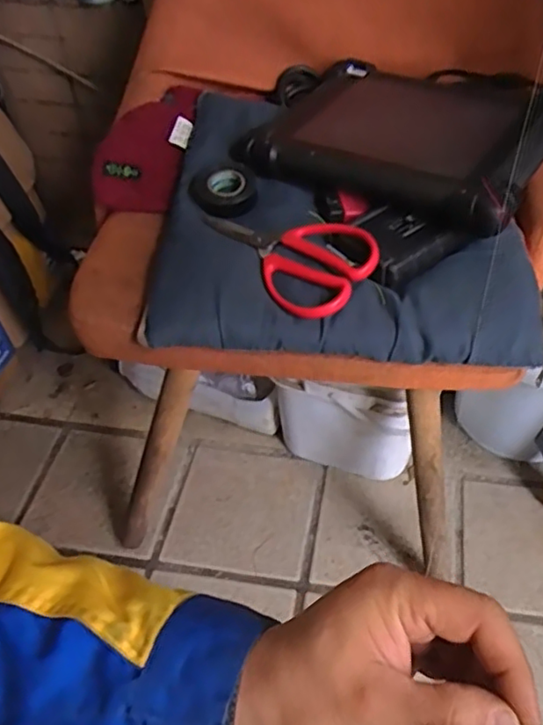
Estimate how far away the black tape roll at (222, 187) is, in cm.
63.3
